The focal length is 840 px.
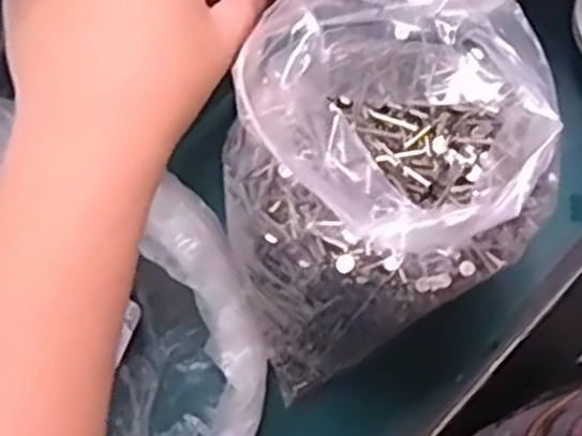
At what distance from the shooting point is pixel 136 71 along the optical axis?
0.28m

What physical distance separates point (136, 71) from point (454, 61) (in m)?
0.12

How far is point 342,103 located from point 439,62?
0.04m

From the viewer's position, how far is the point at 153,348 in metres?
0.38

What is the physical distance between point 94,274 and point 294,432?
14.5 cm

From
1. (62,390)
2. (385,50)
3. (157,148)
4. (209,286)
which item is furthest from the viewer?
(209,286)

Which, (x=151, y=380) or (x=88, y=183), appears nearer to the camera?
(x=88, y=183)

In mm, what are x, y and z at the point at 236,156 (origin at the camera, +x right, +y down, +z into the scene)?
(-19, -22, 300)

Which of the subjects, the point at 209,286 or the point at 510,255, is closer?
the point at 510,255

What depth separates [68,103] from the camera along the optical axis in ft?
0.90

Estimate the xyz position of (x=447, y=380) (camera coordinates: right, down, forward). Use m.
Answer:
(0.070, 0.073, 0.370)

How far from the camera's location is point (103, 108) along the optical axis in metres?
0.28

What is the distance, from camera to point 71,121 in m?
0.27

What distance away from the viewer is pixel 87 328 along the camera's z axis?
10.22 inches

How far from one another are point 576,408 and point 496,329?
1.90 inches

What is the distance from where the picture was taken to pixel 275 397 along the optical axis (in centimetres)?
37.5

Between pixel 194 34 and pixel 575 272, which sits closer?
pixel 194 34

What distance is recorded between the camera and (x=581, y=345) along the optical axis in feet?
1.68

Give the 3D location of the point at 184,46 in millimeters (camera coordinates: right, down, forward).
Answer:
(-36, -59, 291)

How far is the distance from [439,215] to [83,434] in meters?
0.13

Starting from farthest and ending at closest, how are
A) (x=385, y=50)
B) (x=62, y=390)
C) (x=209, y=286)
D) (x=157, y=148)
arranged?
(x=209, y=286), (x=385, y=50), (x=157, y=148), (x=62, y=390)

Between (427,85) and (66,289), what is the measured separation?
150 millimetres

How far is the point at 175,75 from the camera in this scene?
28.7 cm
